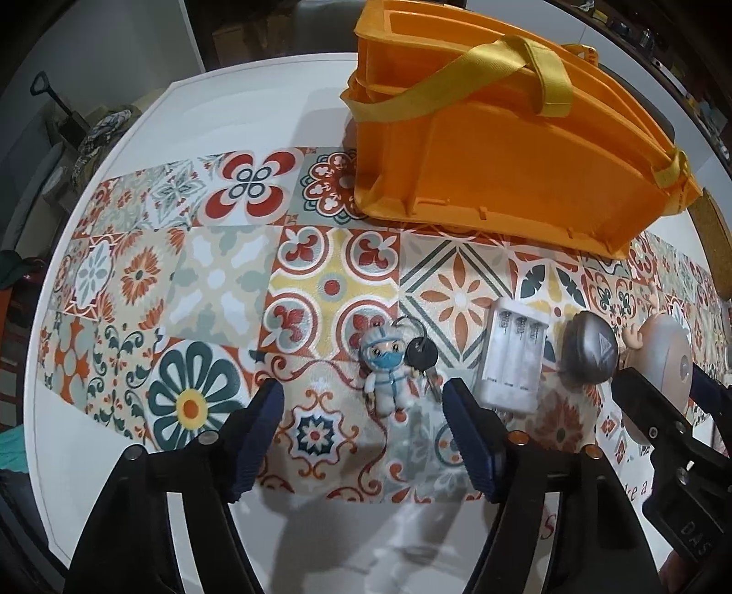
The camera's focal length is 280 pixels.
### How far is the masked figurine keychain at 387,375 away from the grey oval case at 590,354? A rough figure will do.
approx. 15 cm

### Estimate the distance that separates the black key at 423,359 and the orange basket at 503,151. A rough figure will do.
approx. 14 cm

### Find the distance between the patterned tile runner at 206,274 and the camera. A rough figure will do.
approx. 20 cm

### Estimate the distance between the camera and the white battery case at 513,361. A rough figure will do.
approx. 17 cm

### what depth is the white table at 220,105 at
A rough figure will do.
approx. 28 cm

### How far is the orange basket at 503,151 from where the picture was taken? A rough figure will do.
approx. 13 cm

